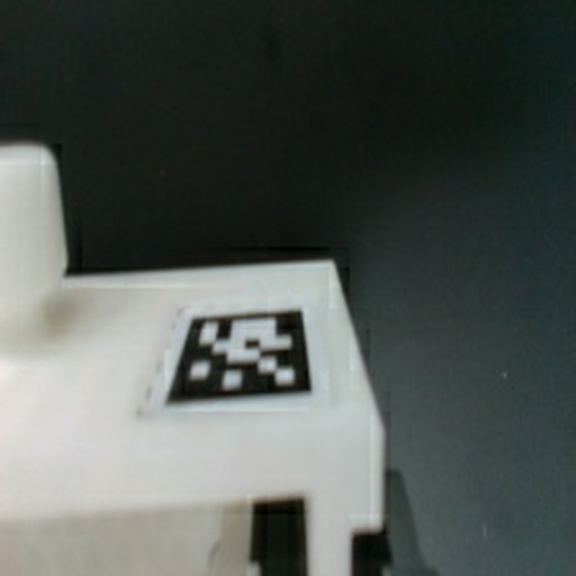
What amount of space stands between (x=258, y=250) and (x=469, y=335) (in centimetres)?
5.7

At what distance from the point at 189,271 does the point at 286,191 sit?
2.6cm

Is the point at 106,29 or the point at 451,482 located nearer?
the point at 106,29

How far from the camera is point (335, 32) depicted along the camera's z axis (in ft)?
0.31

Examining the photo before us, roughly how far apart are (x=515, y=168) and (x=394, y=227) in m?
0.03

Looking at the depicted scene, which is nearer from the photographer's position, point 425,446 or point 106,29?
point 106,29

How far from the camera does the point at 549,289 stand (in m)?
0.11

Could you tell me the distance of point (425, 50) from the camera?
96 millimetres

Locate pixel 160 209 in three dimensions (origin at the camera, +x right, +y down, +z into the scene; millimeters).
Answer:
(-31, -10, 96)

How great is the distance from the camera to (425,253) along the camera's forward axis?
10.4 centimetres

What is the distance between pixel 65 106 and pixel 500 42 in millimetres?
101

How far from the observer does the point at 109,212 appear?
95mm

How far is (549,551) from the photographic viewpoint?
0.12 metres

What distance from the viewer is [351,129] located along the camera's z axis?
0.10 metres

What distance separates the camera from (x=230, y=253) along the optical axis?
0.10m

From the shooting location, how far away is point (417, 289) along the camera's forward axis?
0.10 metres

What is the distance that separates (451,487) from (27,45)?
12.2 centimetres

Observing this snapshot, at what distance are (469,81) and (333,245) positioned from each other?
4.0cm

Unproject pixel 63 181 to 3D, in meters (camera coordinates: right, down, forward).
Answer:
(-0.052, -0.013, 0.093)

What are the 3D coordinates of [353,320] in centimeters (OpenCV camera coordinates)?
(1.6, 0.5, 10.4)
